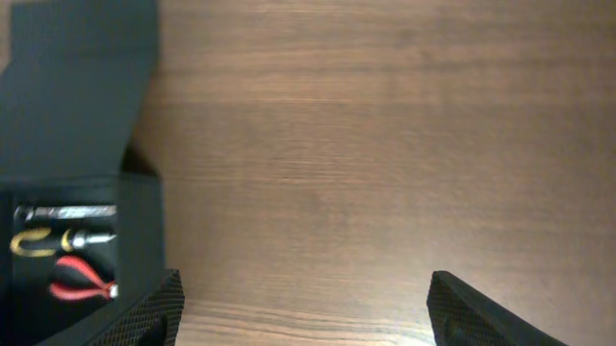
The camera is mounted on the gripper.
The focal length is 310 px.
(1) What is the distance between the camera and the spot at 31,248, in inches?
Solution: About 14.1 in
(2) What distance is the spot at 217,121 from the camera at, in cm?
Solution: About 37.9 cm
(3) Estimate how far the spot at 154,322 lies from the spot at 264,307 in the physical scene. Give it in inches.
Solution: About 12.0 in
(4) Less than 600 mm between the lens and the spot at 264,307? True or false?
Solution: True
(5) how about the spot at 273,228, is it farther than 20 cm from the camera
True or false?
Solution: True
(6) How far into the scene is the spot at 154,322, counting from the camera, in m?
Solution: About 0.078 m
